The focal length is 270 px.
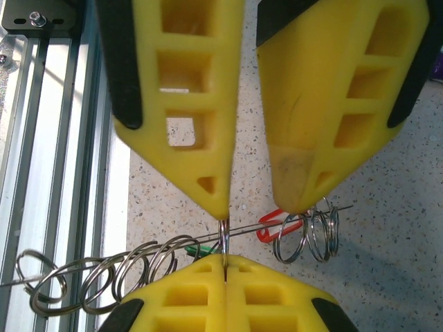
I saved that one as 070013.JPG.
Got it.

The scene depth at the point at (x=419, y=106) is 26.2 cm.
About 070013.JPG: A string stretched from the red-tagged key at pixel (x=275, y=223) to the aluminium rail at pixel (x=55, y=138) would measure 20.3 cm.
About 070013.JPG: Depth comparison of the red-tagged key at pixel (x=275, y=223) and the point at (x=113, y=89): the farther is the red-tagged key at pixel (x=275, y=223).
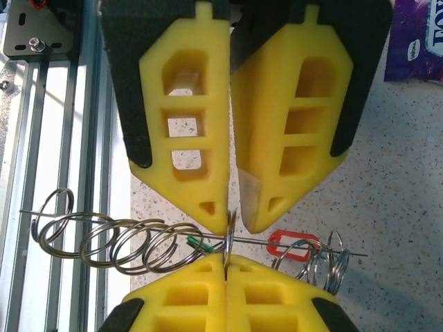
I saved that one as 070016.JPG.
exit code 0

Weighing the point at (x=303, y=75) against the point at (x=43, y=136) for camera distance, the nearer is the point at (x=303, y=75).
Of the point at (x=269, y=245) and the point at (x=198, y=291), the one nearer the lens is the point at (x=198, y=291).
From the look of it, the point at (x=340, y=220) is 23.1 cm from the camera.
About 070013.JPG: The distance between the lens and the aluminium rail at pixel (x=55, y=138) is 23.7 cm.
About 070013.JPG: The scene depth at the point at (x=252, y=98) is 25.6 cm.
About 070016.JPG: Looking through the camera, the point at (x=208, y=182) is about 7.4 cm away.
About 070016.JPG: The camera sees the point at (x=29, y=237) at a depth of 22.4 cm.
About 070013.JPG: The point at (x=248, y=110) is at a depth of 25.2 cm.
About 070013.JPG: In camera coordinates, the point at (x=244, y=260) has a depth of 8.5 cm.
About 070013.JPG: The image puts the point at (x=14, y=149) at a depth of 23.3 cm.
